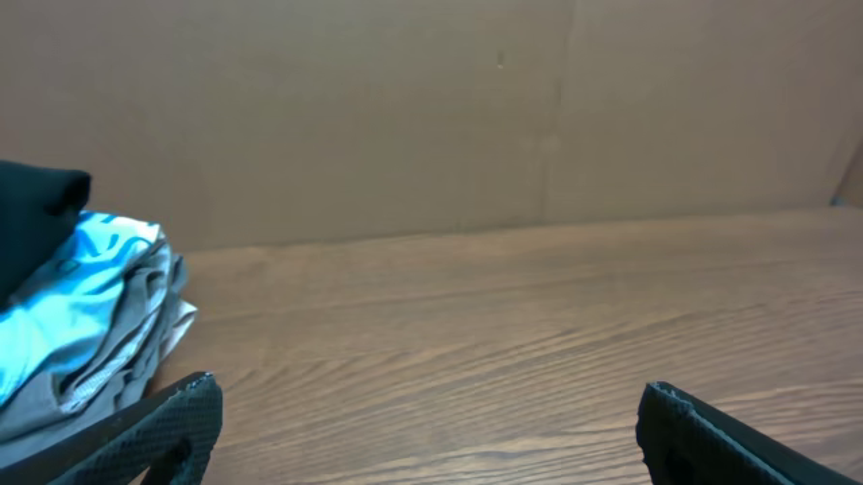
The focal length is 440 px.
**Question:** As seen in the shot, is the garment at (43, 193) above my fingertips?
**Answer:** yes

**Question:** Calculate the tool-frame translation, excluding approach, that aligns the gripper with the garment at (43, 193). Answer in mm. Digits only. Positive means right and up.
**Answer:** [-288, -36]

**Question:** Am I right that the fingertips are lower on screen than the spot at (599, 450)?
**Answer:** no

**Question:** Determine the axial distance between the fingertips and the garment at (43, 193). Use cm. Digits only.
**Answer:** 23.2

